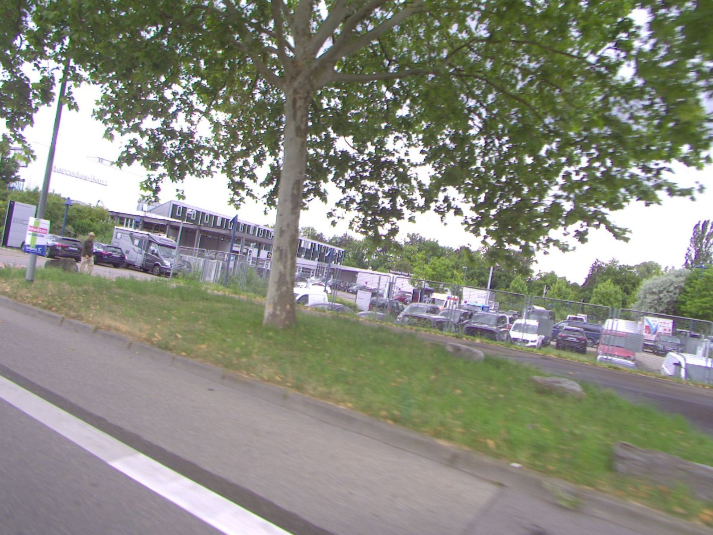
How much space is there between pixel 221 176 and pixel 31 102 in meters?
5.03

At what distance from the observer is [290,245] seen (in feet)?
27.3

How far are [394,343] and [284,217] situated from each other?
325 cm

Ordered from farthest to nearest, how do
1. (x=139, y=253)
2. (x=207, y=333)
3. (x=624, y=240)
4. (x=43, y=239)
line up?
(x=139, y=253) > (x=43, y=239) > (x=624, y=240) > (x=207, y=333)

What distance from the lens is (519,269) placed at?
9780mm

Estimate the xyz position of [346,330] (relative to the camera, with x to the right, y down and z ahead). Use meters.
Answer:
(-0.21, 1.29, 9.38)

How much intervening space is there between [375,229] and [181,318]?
569 centimetres

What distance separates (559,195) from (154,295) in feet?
34.0

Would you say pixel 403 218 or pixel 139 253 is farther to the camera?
pixel 139 253

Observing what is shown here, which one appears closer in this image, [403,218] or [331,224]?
[403,218]

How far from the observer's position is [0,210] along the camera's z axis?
112 ft

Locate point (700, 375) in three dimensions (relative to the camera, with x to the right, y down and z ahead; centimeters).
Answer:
(928, 279, 1146)

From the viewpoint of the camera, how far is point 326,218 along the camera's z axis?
1246 centimetres

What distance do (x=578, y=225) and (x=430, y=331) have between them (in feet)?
21.6

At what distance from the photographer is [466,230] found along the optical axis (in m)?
13.0

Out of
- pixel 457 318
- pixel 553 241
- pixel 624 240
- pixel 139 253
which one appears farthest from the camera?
pixel 139 253

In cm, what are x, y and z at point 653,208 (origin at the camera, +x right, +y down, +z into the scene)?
(589, -112, 853)

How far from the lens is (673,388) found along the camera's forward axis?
943 centimetres

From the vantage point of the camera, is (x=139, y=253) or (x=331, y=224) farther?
(x=139, y=253)

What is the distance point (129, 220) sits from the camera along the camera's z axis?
146 feet

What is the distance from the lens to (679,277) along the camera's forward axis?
49349 mm

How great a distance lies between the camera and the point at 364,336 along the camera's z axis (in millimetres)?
9273

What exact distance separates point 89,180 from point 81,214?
24691 millimetres
